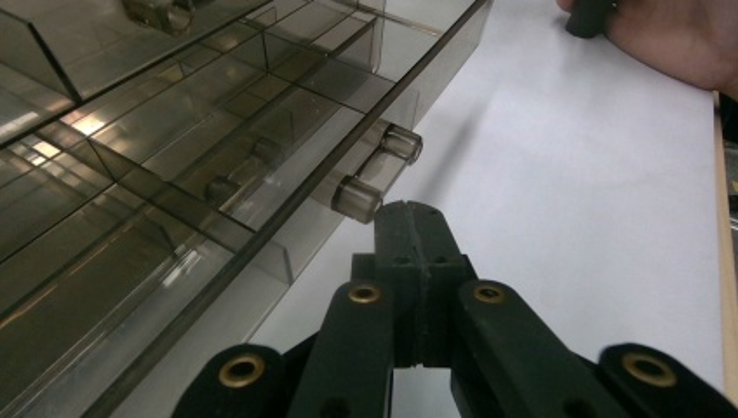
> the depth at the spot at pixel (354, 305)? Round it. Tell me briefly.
7 centimeters or so.
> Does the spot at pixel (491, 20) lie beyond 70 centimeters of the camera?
No.
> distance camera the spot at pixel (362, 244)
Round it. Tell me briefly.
Estimated at 15 centimeters.
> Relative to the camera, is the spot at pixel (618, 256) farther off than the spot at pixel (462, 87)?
No.
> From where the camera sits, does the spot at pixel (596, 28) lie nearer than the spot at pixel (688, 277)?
No.
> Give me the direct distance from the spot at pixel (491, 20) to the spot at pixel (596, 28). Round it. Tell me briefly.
About 8 centimeters.
